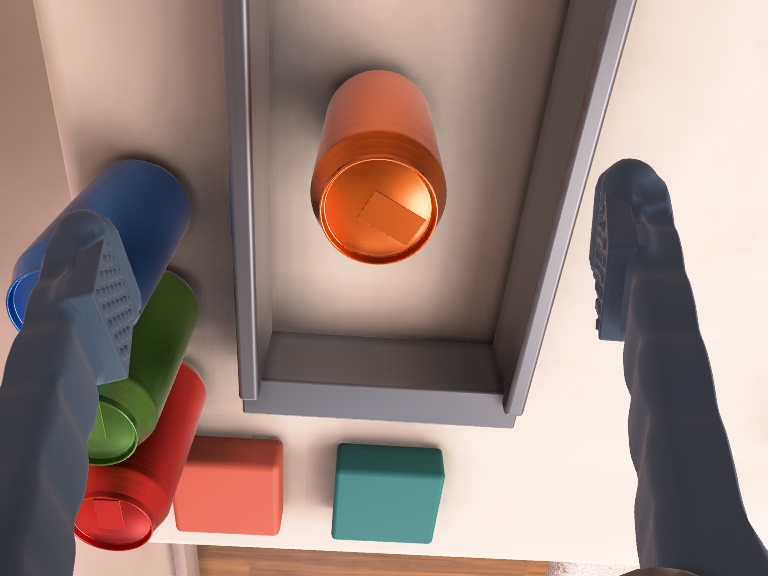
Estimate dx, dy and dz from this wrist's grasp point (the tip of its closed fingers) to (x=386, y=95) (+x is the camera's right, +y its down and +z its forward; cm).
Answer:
(0.8, -7.2, 11.1)

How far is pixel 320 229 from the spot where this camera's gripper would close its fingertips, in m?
0.214

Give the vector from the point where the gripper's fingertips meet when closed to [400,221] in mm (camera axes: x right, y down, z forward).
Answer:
(14, -12, 76)

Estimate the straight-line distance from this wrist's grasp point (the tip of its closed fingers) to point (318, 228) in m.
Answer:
0.213

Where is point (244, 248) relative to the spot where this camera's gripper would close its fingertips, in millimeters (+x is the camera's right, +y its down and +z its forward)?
(-63, -6, 148)

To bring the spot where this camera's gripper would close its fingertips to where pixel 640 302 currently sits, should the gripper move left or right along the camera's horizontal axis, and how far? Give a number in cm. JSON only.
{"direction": "right", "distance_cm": 5.6}

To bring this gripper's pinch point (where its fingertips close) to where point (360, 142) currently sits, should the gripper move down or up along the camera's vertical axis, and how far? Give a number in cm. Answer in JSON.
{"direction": "up", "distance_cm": 4.1}

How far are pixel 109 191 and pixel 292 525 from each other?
0.337 meters

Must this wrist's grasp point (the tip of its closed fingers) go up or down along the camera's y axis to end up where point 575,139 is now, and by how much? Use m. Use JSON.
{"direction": "up", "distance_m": 0.054}

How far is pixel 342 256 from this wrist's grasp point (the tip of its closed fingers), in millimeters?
221

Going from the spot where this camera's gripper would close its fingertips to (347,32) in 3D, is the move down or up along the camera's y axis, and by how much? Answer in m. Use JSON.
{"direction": "up", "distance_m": 0.116}

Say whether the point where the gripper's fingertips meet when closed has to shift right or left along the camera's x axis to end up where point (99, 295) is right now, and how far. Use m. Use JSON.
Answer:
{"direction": "left", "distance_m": 0.056}

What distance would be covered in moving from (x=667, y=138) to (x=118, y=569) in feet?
4.315

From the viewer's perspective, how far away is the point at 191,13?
32.0 centimetres

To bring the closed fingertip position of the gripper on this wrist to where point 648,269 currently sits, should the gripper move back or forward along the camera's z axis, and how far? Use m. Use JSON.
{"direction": "back", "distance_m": 0.046}

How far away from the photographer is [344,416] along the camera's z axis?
0.401m

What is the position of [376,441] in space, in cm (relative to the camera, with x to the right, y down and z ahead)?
(-0.6, 11.6, 48.4)

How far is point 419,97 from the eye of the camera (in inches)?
12.31

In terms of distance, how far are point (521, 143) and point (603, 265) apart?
23.4 cm

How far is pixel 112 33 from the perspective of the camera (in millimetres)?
325
